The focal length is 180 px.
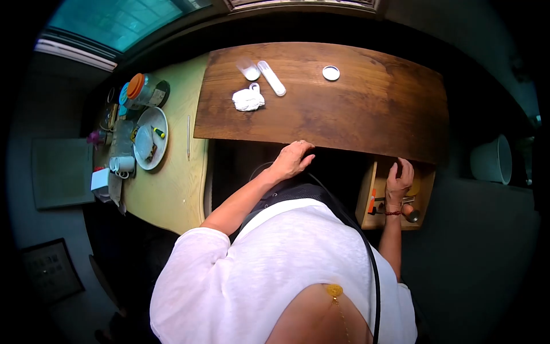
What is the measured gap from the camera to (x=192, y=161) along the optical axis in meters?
0.675

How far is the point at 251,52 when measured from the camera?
1.624 ft

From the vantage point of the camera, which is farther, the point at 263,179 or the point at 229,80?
the point at 229,80

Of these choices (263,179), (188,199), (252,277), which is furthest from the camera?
(188,199)

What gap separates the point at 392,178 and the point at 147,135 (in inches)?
37.07

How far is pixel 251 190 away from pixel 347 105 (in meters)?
0.348

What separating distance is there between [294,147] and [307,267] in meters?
0.281

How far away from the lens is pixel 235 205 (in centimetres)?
37.7

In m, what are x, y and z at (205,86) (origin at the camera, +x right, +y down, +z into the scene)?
(-0.252, -0.296, 0.537)

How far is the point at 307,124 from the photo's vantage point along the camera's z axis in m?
0.473

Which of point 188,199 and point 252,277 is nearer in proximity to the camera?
point 252,277

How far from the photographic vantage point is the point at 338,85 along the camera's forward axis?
44.6 centimetres

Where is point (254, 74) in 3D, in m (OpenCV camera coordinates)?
(-0.065, -0.285, 0.469)

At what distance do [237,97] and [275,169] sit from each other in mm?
267

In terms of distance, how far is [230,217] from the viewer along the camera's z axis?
36.9 centimetres

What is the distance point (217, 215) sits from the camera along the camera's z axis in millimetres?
366

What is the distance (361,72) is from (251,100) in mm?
346

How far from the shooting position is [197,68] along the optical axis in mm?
723

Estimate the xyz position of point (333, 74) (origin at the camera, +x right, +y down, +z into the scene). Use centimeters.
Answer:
(16.4, -27.6, 43.9)

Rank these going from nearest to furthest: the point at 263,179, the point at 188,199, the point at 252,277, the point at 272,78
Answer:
the point at 252,277
the point at 263,179
the point at 272,78
the point at 188,199

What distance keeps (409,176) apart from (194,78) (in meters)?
0.908

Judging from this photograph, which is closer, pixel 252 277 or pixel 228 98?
pixel 252 277

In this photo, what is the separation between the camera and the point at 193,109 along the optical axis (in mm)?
659
